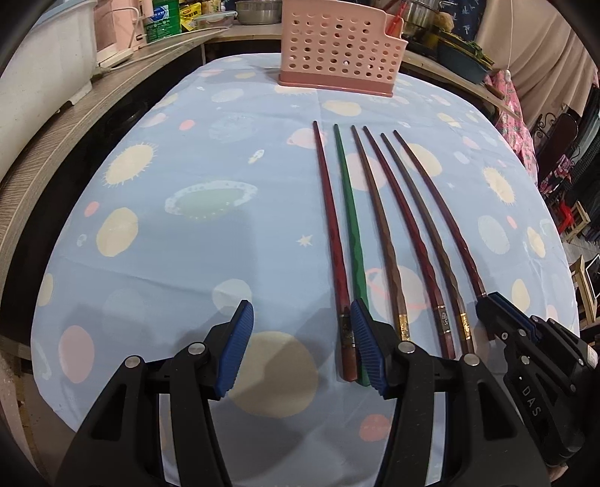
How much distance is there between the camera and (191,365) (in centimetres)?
6.5

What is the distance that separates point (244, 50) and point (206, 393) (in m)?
0.725

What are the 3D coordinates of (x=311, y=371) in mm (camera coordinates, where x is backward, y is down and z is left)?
(-115, 72, -6)

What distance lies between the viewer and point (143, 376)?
0.057m

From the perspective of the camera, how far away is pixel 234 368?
0.262ft

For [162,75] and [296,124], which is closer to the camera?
[296,124]

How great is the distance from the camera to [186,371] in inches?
2.45

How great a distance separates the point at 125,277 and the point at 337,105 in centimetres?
29.5

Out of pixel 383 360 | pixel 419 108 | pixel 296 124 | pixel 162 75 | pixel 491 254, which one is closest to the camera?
pixel 383 360

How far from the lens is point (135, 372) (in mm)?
56

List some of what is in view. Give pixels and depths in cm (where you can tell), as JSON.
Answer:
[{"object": "green chopstick", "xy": [350, 224], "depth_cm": 16.3}, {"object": "wooden counter", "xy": [56, 149]}]

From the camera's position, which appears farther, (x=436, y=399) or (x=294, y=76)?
(x=294, y=76)

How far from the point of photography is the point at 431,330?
0.424ft

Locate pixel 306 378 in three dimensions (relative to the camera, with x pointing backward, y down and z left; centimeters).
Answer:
(-11.3, 7.5, -0.3)

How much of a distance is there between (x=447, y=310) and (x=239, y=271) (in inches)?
5.78

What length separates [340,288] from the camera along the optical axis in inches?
5.45

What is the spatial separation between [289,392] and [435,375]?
0.258 ft

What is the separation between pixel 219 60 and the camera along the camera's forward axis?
364 mm
